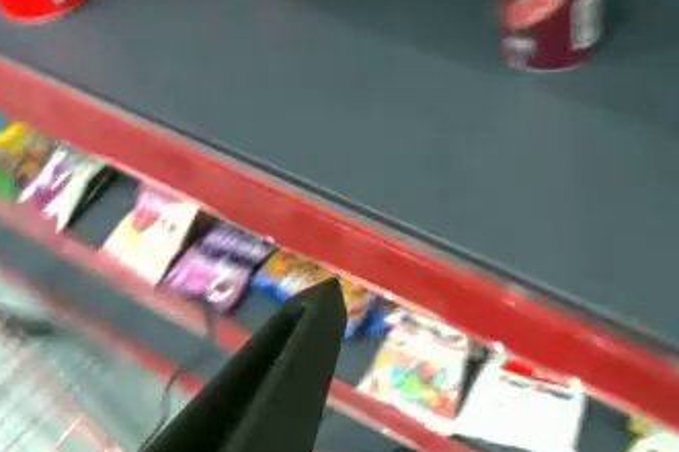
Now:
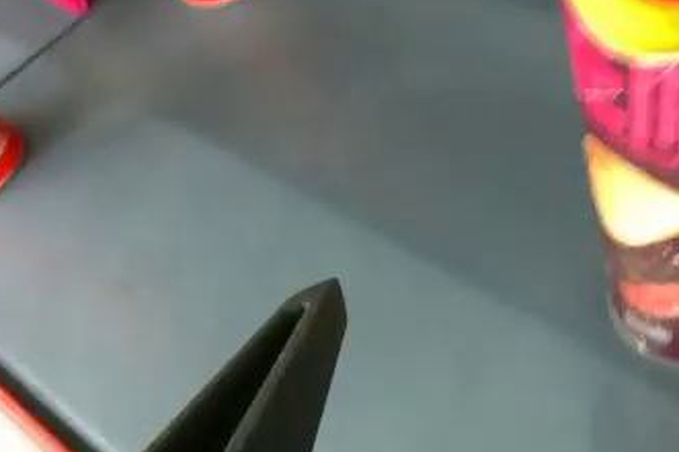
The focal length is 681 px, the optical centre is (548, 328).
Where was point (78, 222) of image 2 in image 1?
[144, 25]
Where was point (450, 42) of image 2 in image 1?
out of view
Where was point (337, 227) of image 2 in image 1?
[327, 21]
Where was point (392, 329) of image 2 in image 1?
[369, 67]
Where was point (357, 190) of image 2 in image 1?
[338, 3]
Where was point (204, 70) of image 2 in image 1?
out of view
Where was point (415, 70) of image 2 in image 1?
out of view
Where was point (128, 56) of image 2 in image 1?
out of view
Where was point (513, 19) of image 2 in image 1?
out of view
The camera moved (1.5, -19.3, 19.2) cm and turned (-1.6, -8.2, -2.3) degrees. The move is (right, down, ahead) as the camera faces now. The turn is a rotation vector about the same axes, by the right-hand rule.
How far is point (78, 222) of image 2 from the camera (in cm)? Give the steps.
Match in image 1: (144, 25)
Lens distortion: small
With the camera's turn undone = (144, 25) rotated by (1.6, 8.2, 2.3) degrees = (274, 10)
Parallax in y = 10 - 222 = -212 px
Pixels from centre = 10 - 328 = -318 px
Depth = (focal length × move down - pixels from centre × move ahead) / parallax = (681 × (-19.3) - (-318) × 19.2) / (-212) = (-13143.3 - (-6105.6)) / (-212) = -7037.7 / (-212) = 33.2 cm
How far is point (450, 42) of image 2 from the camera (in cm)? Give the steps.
Match in image 1: out of view, so can't triangulate
Depth by eye ≈ 35.0 cm
